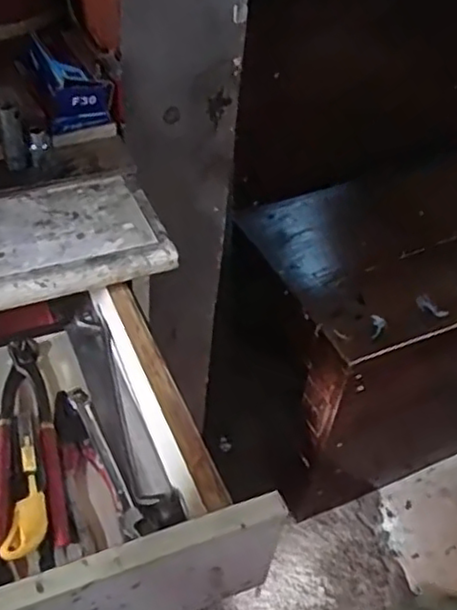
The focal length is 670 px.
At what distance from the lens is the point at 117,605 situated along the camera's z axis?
482 millimetres

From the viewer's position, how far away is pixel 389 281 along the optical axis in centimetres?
126.3

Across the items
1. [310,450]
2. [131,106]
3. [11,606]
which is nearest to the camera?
[11,606]

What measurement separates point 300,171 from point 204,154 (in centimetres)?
85.8

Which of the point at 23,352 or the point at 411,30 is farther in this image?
the point at 411,30

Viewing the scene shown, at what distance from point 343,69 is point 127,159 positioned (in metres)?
0.857

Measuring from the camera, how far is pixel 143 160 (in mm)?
788

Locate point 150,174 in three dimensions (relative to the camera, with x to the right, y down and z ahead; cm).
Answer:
(-9.4, -15.8, 80.8)

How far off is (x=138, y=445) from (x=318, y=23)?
947mm

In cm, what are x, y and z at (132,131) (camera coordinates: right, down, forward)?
(-10.9, -19.7, 75.6)

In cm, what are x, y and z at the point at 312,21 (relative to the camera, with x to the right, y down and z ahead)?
(15.3, -51.9, 124.2)

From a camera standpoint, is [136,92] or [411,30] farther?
[411,30]

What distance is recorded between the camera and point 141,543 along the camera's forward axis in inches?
18.07

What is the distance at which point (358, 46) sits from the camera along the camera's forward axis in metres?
1.368

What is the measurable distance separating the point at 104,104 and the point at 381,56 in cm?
90.0

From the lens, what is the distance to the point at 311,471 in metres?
1.399

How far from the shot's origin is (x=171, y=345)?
3.311 feet

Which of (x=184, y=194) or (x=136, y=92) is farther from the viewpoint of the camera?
(x=184, y=194)

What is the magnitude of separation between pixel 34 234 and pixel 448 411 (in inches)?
46.91

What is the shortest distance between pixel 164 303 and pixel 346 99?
2.552 ft

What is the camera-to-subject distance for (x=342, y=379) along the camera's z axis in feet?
3.374

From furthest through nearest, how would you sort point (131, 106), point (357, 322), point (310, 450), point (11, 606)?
point (310, 450)
point (357, 322)
point (131, 106)
point (11, 606)

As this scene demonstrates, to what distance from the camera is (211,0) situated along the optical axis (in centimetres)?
69.0
